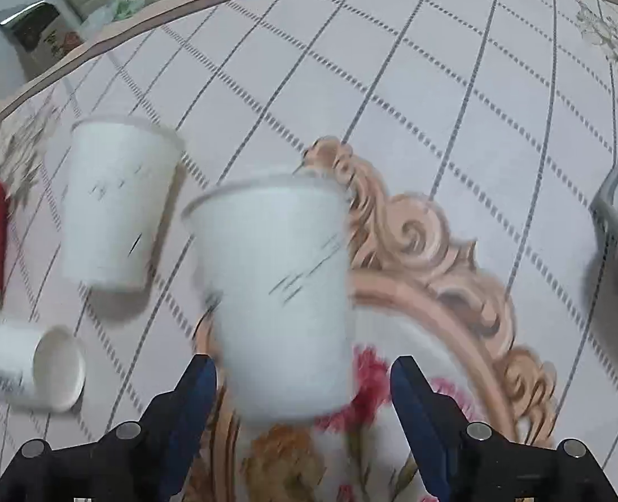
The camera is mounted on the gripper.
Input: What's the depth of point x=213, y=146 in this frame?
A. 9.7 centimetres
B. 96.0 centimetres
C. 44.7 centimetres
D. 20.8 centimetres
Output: D
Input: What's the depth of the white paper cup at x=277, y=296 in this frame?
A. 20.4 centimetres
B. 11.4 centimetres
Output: B
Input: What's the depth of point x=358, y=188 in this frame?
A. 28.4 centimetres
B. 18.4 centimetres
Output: B
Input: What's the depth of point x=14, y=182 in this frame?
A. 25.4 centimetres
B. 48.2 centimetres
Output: A
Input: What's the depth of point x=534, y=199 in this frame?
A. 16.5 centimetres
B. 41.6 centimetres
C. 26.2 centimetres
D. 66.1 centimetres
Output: A
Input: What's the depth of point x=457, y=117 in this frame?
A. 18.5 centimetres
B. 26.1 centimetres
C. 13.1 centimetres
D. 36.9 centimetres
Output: A
